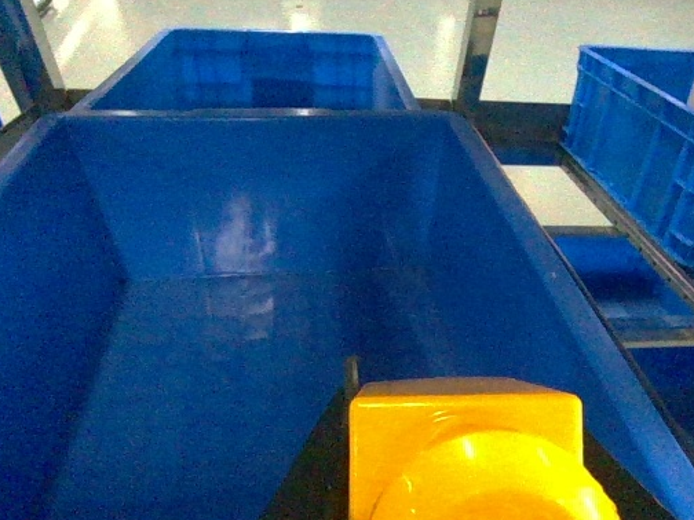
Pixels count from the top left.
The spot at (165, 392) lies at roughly 0.47 meters from the camera.
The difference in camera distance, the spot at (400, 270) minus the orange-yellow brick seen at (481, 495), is 0.53 meters.
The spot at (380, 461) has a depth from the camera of 0.07 meters.
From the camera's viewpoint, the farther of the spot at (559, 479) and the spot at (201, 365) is the spot at (201, 365).
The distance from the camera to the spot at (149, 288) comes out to 0.58 meters.
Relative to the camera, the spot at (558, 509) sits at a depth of 0.06 meters.
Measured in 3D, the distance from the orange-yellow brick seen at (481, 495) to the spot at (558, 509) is 0.01 meters.
